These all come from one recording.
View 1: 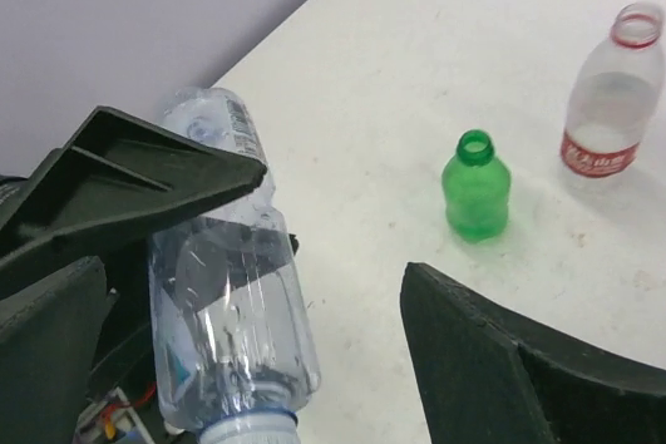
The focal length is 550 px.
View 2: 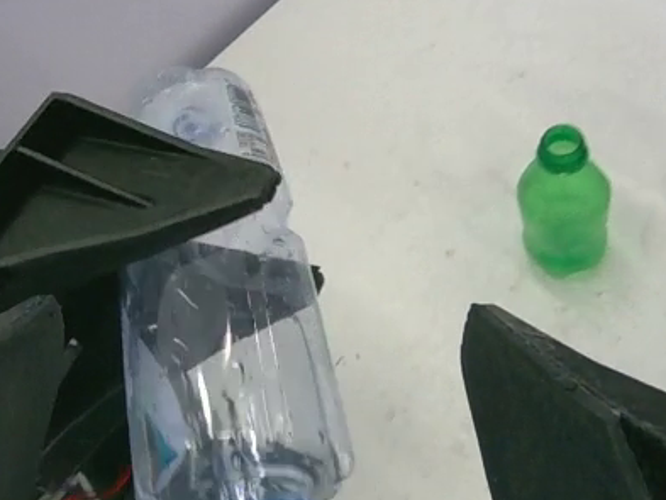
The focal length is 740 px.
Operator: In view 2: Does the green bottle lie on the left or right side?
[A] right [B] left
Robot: [A]
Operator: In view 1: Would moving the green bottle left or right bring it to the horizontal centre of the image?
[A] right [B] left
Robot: [B]
